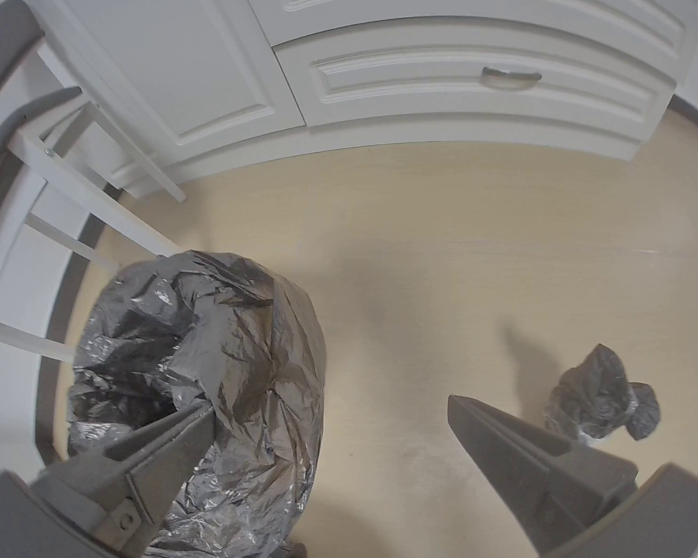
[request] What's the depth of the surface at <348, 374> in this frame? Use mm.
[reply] 334 mm
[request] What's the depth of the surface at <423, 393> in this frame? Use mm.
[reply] 302 mm
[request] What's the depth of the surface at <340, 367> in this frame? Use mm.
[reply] 341 mm
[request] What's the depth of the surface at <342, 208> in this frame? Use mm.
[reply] 453 mm
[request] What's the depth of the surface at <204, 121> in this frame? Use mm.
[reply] 435 mm
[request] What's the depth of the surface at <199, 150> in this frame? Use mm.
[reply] 516 mm
